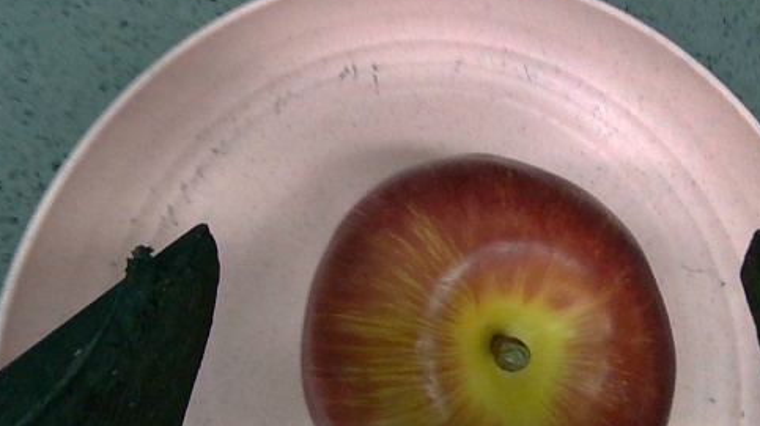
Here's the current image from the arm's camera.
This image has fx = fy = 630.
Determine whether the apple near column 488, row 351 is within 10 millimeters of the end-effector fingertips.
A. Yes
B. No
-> B
